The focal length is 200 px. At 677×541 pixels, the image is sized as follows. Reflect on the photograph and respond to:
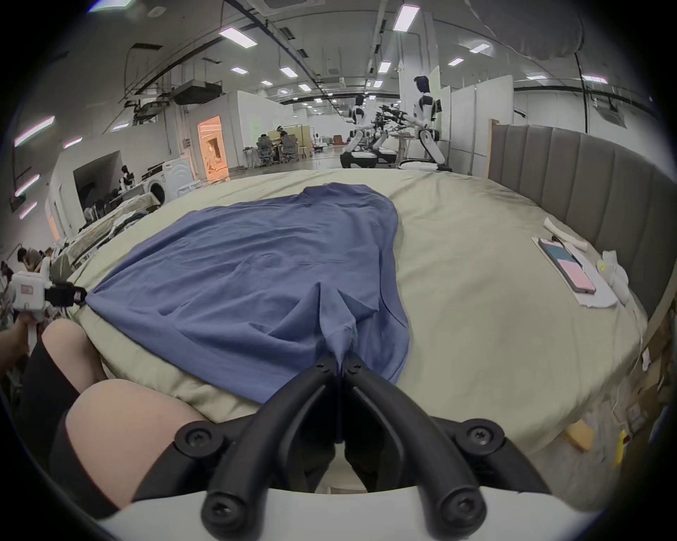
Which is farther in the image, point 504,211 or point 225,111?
point 225,111

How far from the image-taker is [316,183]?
0.676 metres

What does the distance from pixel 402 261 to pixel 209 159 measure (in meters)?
9.191

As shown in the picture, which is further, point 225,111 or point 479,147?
point 225,111

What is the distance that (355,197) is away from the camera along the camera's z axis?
45.8 centimetres

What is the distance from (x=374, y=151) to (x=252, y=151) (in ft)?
14.762

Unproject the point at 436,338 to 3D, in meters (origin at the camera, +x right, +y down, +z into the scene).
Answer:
(0.083, 0.058, 0.151)

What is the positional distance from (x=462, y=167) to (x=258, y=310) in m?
4.074

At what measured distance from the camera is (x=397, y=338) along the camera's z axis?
5.94 inches

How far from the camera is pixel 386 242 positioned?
0.270 meters

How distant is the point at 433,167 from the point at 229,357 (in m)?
2.753

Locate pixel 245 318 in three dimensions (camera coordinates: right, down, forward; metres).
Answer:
(-0.079, 0.041, 0.158)

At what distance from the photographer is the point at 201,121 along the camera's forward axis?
5.065m

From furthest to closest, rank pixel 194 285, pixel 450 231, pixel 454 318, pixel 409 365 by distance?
pixel 450 231 → pixel 194 285 → pixel 454 318 → pixel 409 365

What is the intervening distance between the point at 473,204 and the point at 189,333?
0.645 metres

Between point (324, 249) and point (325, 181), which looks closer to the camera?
point (324, 249)

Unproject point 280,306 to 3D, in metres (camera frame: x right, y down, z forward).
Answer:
(-0.049, 0.031, 0.165)

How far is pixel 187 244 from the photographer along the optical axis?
0.324 metres

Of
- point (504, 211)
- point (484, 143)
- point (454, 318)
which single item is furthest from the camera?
point (484, 143)

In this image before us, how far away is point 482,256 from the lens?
0.251 meters

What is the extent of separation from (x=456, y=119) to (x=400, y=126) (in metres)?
1.514

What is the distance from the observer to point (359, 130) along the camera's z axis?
3.241 metres

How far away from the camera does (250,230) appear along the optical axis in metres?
0.343
